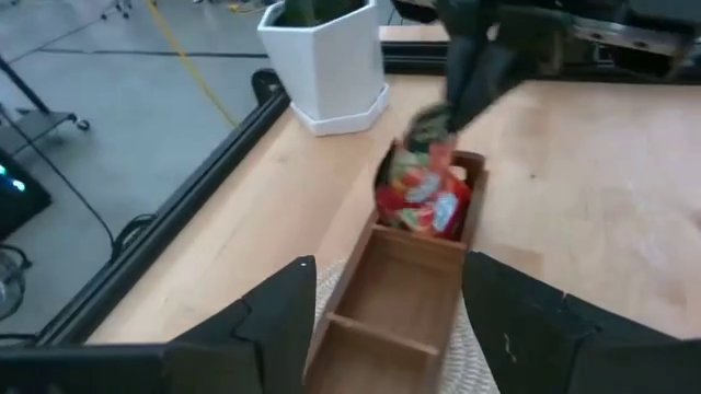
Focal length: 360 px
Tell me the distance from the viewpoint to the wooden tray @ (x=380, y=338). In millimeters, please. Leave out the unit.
214
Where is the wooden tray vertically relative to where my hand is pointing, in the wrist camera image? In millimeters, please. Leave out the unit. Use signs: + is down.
96
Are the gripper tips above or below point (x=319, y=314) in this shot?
above
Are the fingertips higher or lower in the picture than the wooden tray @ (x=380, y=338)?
higher
